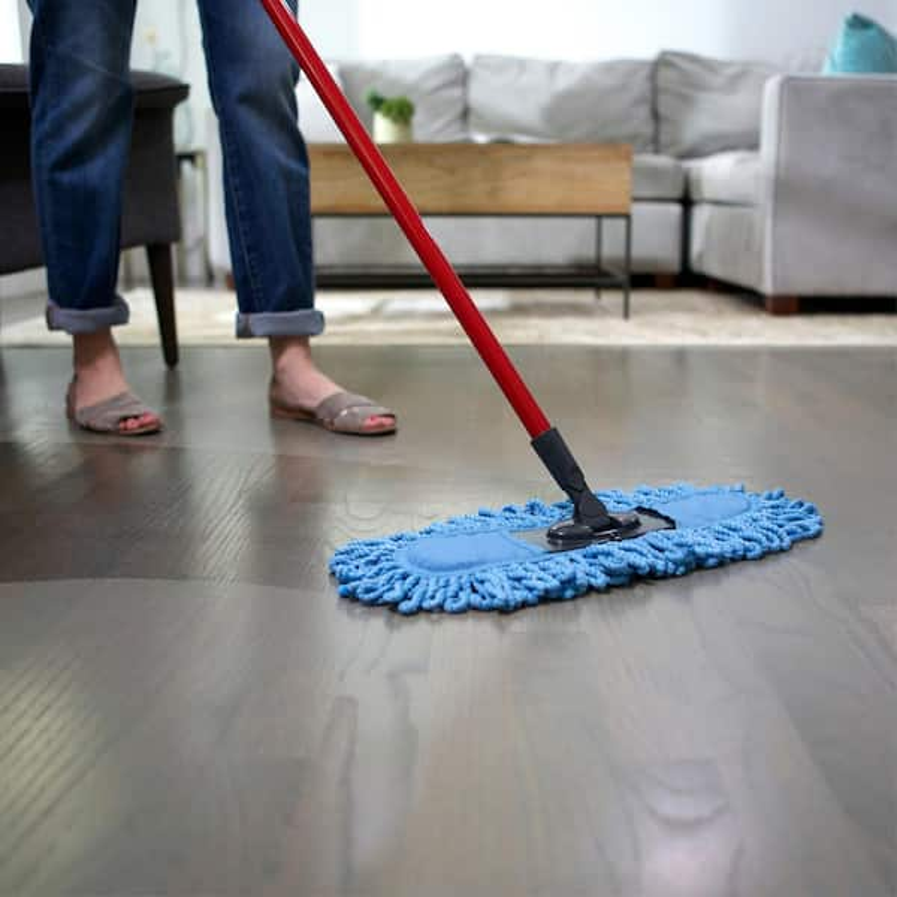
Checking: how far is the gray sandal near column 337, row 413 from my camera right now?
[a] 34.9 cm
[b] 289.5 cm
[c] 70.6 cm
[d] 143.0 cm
b
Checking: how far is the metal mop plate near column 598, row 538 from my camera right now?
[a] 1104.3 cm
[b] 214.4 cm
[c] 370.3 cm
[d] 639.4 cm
b
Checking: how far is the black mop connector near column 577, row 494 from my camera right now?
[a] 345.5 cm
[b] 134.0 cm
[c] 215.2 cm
c
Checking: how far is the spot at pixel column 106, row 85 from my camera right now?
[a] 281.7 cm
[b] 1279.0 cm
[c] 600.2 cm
a
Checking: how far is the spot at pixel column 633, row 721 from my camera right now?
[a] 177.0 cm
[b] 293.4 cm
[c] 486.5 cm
a
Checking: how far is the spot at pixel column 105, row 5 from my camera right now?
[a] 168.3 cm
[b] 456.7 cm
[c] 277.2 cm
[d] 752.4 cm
c
